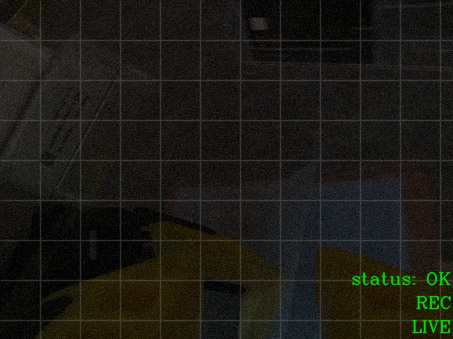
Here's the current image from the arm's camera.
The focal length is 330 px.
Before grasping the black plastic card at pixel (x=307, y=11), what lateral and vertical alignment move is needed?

2.8 cm to the right, then 5.4 cm up

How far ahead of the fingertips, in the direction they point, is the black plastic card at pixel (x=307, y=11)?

14.3 cm

